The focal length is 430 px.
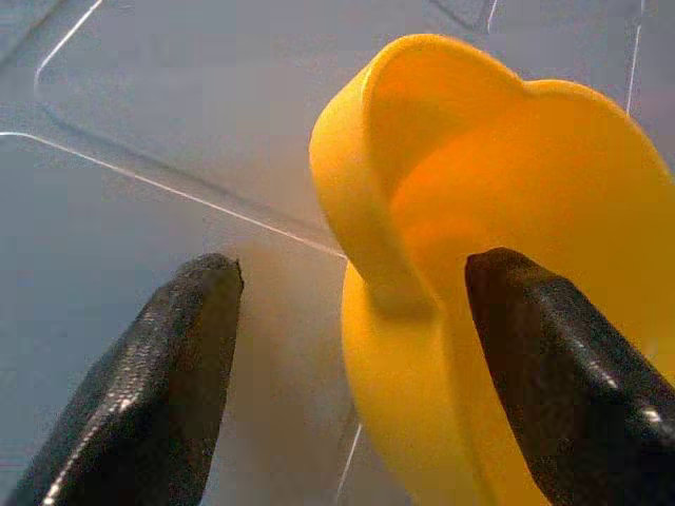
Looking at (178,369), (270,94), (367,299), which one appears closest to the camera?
(178,369)

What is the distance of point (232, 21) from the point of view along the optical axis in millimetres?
116

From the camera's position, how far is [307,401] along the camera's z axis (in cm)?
10.3

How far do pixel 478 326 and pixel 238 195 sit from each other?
2.58 inches

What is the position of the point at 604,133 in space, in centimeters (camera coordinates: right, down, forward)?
(6.6, -2.8, 10.5)

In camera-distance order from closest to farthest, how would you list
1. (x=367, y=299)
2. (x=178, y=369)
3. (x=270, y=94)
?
(x=178, y=369)
(x=367, y=299)
(x=270, y=94)

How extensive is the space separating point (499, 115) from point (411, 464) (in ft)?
0.249

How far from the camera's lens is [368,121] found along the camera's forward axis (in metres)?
0.067

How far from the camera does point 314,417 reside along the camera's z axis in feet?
0.337

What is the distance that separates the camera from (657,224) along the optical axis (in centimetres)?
12.0

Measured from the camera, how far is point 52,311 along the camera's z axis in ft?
0.284

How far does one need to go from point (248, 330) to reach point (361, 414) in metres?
0.033

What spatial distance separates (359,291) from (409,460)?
0.033m

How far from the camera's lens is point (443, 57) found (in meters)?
0.078

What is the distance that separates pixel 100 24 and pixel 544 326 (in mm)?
115

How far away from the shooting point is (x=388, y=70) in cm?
7.6

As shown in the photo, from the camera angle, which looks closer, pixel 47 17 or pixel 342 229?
pixel 342 229

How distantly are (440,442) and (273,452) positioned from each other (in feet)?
0.145

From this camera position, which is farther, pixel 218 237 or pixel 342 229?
pixel 218 237

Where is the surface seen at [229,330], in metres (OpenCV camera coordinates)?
(-0.022, 0.017, 0.084)

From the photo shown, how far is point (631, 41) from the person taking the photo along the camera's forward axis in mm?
188

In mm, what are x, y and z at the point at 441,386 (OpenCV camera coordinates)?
(16, 22, 67)

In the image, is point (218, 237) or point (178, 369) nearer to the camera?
point (178, 369)
